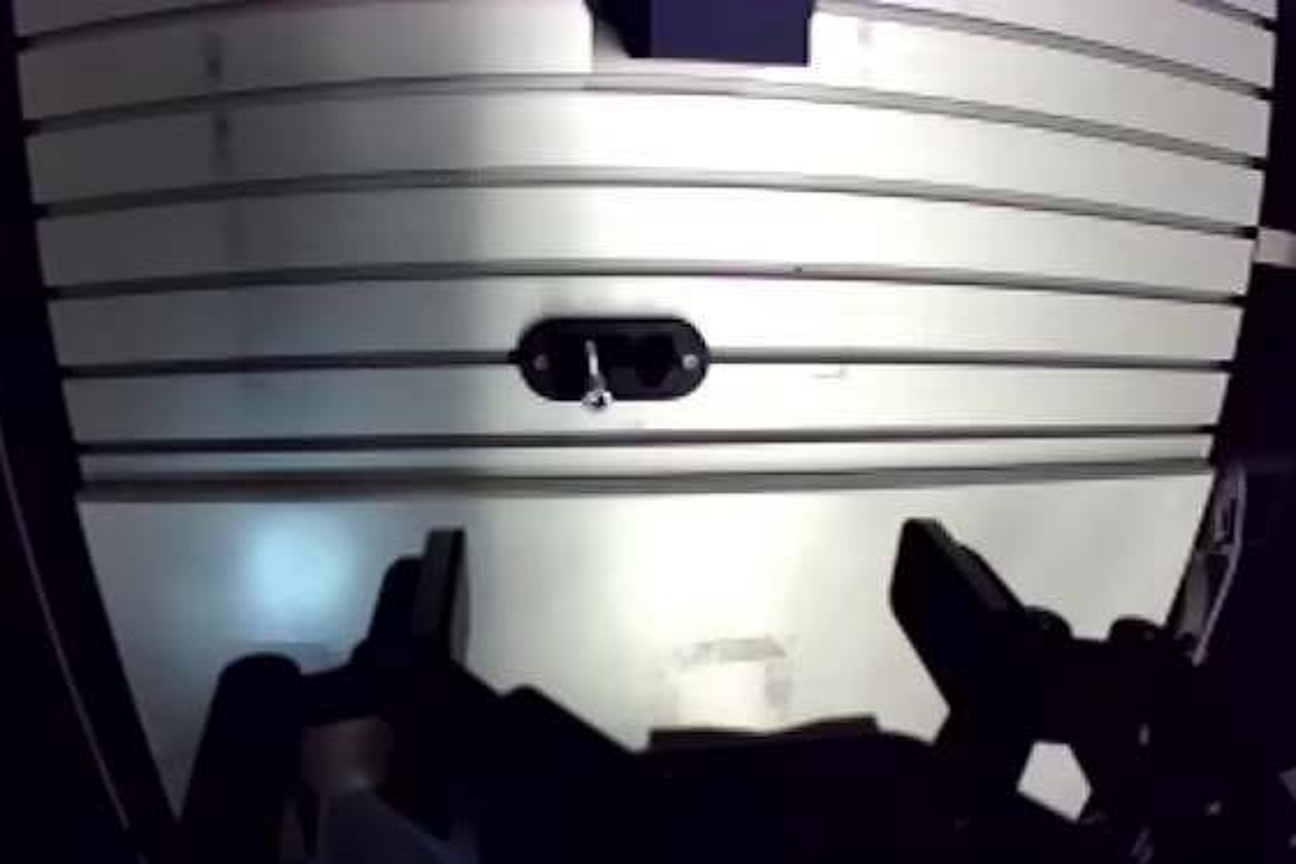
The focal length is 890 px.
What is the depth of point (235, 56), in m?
0.42
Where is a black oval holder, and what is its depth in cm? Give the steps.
Position in the image: (613, 360)
Edges: (511, 361), (710, 361)
Apparent size = 710 − 511 = 199 px
Real size ≈ 10.9 cm
Distance from the camera = focal length × real size / apparent size = 890 × 10.9 / 199 = 48.7 cm
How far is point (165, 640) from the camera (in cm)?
54.9
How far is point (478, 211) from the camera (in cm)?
45.8
